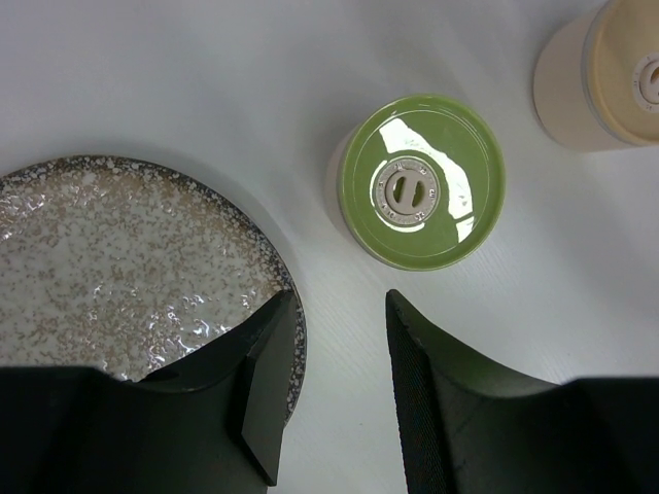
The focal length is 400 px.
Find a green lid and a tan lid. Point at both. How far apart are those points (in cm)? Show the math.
Green lid: at (422, 180), depth: about 26.4 cm
Tan lid: at (623, 50), depth: about 27.9 cm
Offset across the image: about 17.3 cm
Depth offset = 27.9 - 26.4 = 1.5 cm
Total distance = sqrt(offset across the image^2 + depth offset^2) = sqrt(17.3^2 + 1.5^2) = 17.4 cm
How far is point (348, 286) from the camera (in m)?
0.33
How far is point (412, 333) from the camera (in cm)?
9.9
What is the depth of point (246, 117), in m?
0.30
